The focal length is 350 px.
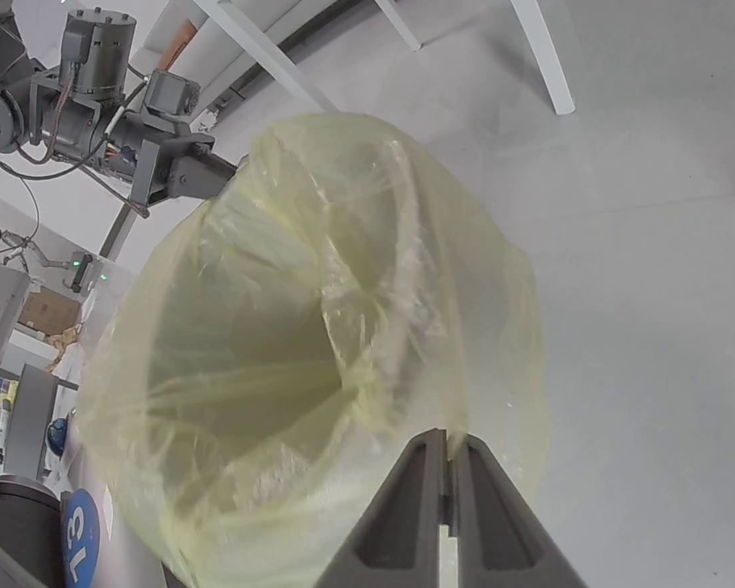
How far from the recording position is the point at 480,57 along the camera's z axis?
1.700ft

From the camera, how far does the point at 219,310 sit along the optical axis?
24.0 cm

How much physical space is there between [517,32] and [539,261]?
0.482 m

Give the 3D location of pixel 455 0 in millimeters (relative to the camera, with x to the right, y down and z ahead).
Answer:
(196, -766, 695)

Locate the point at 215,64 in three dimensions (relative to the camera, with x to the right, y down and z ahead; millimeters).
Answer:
(-749, -1022, 1374)

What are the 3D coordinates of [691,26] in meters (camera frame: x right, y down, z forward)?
(0.425, -0.366, 0.252)

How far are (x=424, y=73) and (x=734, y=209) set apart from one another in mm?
609

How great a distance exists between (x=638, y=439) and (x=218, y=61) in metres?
1.865

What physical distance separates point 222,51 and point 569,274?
167.5 centimetres

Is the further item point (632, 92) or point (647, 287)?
point (632, 92)

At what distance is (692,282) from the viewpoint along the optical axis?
209mm

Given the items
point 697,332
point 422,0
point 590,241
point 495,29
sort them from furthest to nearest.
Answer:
point 422,0
point 495,29
point 590,241
point 697,332

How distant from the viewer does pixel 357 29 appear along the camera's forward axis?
1.067 meters

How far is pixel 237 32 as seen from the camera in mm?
381

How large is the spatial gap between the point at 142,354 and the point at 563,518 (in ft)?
1.092

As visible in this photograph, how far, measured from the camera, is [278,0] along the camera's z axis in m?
1.007

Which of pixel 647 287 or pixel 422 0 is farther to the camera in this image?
pixel 422 0

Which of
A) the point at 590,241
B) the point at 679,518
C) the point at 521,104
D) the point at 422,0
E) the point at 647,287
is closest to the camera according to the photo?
the point at 679,518

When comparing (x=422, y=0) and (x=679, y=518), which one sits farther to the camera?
(x=422, y=0)

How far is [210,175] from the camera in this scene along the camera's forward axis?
9.90 inches

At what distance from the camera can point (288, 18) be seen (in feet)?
3.588

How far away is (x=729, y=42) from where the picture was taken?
0.208 meters

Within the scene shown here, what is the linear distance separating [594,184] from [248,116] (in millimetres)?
1540
